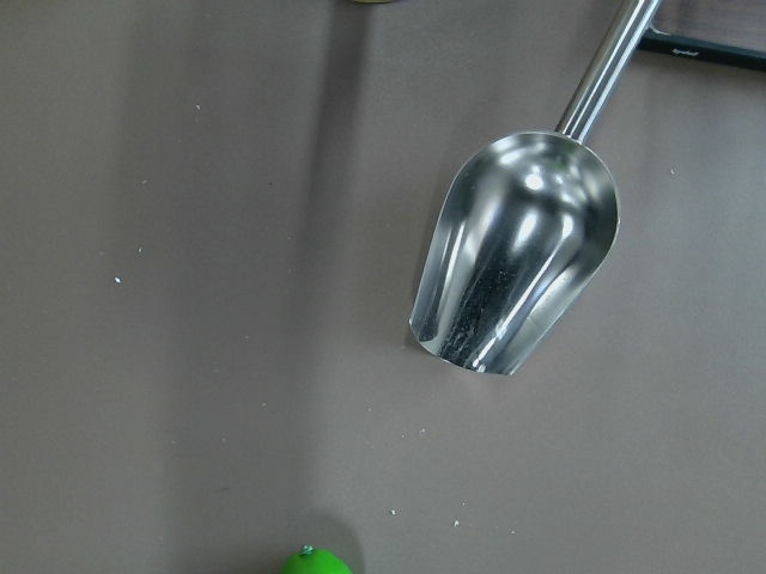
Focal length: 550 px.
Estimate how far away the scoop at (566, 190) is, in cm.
30.6
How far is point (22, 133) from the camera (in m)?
0.34
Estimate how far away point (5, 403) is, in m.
0.34
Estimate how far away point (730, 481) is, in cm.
35.3
